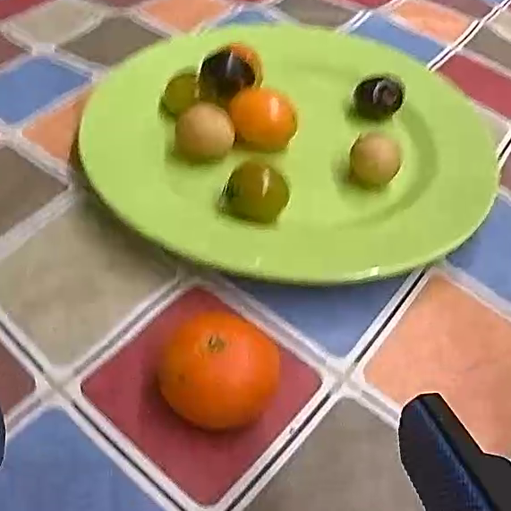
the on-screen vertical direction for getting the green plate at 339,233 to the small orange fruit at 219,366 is down
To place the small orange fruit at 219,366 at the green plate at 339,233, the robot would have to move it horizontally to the right in the image.
